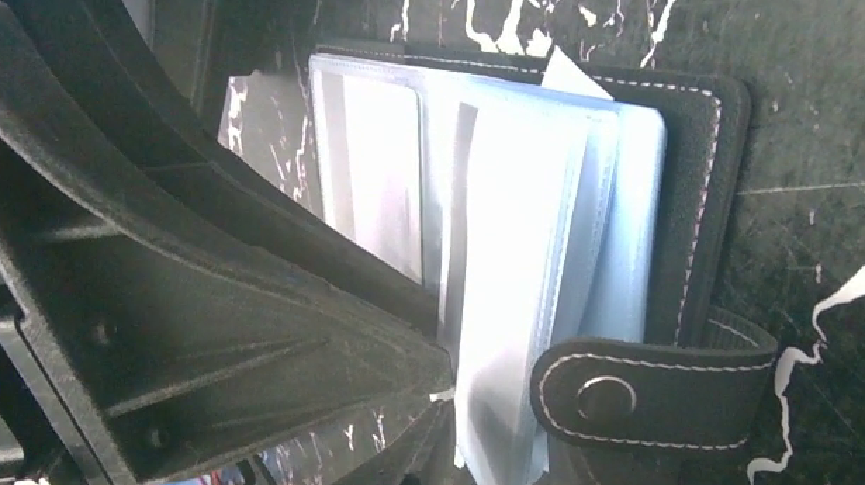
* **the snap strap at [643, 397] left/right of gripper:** Right.
